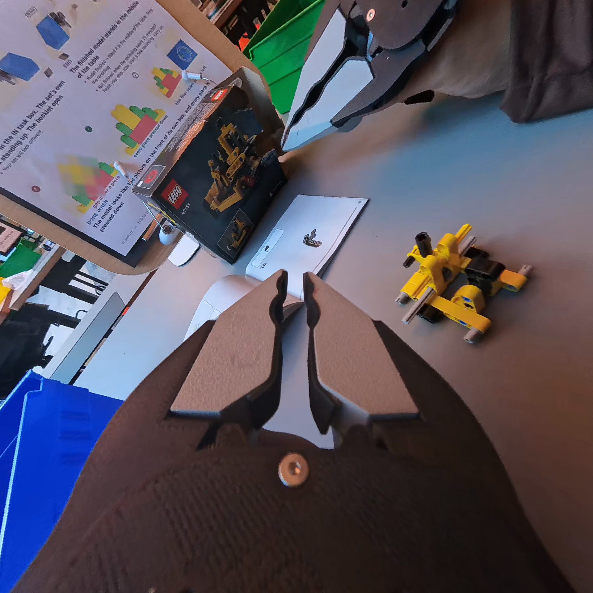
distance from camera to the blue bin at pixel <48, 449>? 18 centimeters.
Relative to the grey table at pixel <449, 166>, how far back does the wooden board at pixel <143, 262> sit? 9 centimeters.
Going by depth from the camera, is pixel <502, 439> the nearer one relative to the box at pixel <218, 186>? Yes.
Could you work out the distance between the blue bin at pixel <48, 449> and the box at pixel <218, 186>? 27 centimeters.
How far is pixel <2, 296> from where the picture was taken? 132 centimeters.
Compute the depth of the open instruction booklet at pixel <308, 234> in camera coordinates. 27 centimeters.
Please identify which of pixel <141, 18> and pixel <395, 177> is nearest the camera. Pixel <395, 177>.
